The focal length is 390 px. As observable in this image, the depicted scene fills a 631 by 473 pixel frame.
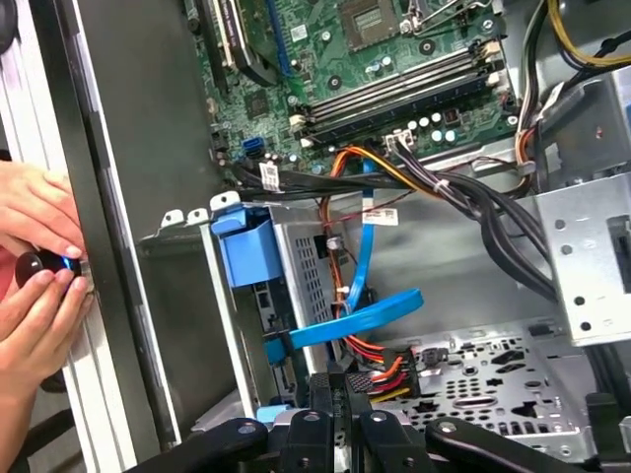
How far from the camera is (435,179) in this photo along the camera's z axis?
24.5 centimetres

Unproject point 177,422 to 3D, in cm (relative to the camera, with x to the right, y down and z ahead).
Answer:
(-7.3, 9.8, 21.0)

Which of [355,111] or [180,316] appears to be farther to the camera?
[355,111]

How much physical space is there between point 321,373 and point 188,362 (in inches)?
4.73

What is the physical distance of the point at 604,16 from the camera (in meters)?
0.267

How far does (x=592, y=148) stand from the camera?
175 millimetres

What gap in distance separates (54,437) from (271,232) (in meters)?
0.876

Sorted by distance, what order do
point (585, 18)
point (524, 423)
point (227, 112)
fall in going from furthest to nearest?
point (227, 112), point (585, 18), point (524, 423)

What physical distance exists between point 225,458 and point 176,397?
134 mm

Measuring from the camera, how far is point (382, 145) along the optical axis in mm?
299

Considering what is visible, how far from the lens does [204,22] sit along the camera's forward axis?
34.9cm

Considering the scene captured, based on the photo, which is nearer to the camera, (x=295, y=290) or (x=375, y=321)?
(x=375, y=321)

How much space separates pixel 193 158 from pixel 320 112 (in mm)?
110

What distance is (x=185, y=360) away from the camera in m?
0.240

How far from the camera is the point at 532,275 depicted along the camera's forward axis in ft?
0.607

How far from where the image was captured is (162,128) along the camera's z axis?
285mm

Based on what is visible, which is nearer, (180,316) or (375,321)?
(375,321)

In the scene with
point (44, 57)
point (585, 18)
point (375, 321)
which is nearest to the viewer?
point (375, 321)

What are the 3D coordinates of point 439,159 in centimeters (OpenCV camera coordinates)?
(9.7, -6.3, 30.1)

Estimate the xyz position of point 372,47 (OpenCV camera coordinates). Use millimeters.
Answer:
(47, -154, 310)

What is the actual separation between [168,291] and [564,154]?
0.813ft

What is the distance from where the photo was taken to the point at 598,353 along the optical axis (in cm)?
16.3

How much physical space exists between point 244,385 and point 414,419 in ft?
0.313
